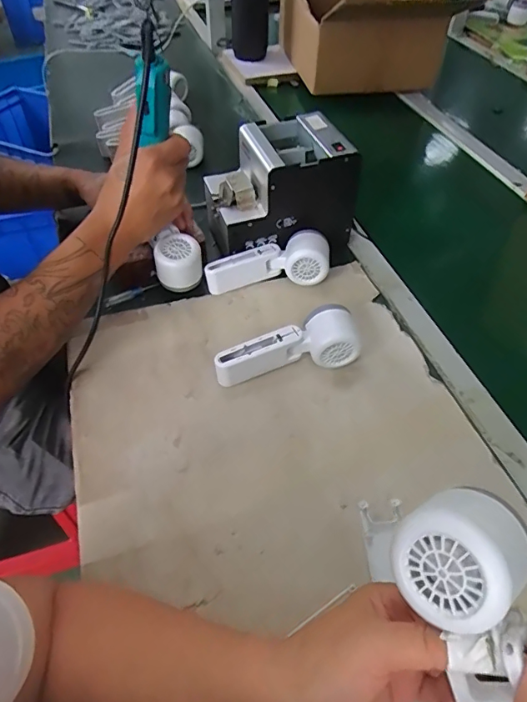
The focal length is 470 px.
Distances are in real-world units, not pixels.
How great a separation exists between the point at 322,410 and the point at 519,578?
0.948 feet

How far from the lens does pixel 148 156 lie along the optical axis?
0.486 metres

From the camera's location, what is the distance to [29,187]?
2.212 ft

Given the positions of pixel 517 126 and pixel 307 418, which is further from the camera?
pixel 517 126

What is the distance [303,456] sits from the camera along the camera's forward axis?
0.469 metres

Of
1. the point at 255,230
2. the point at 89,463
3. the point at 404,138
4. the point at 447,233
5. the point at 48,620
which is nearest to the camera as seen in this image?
the point at 48,620

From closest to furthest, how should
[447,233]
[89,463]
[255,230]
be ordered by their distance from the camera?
[89,463], [255,230], [447,233]

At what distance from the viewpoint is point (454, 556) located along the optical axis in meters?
0.223

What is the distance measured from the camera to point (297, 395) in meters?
0.514

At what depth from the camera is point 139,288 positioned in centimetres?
62.9

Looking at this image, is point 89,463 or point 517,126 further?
point 517,126

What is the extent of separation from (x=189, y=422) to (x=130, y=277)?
0.226 metres

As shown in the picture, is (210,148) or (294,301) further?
(210,148)

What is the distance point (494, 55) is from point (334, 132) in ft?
2.969

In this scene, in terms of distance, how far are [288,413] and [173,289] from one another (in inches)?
9.06

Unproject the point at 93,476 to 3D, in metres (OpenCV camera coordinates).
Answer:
(-0.165, 0.122, 0.460)

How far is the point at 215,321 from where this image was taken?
592 millimetres

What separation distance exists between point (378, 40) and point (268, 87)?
26.6cm

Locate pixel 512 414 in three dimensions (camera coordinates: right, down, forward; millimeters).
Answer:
(548, 140, 1042)

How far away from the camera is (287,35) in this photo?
1.096 meters

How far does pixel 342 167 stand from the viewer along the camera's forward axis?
0.592 metres

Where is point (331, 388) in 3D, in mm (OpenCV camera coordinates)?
(75, 41, 525)

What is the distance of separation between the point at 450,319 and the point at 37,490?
37.67 inches
